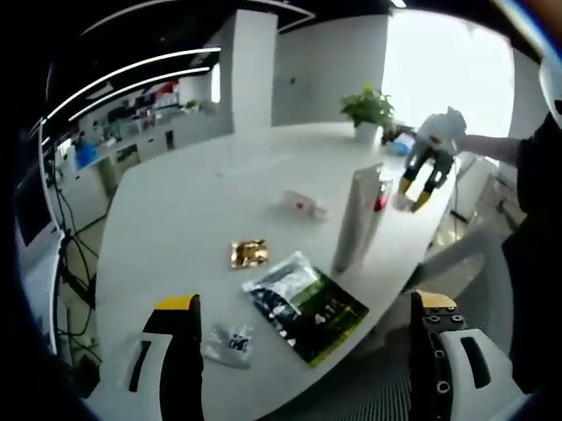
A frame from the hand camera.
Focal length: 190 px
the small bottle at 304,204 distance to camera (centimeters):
41.0
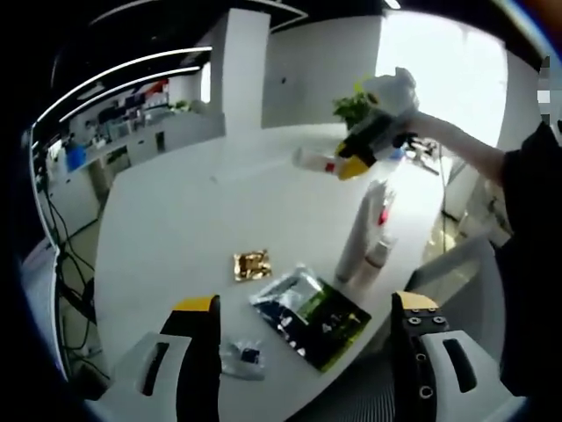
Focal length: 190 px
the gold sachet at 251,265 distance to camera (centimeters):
31.5
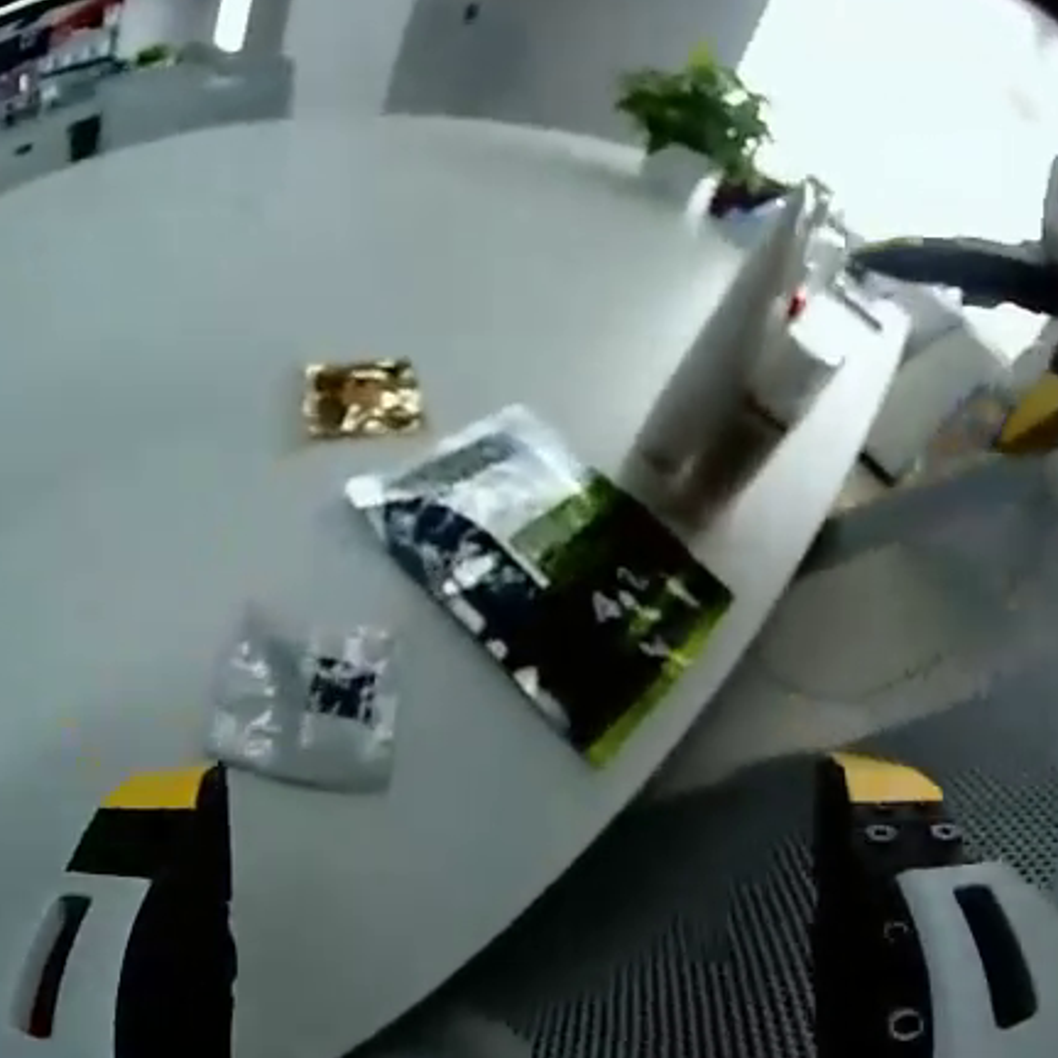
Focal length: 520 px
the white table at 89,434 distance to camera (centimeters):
20.4
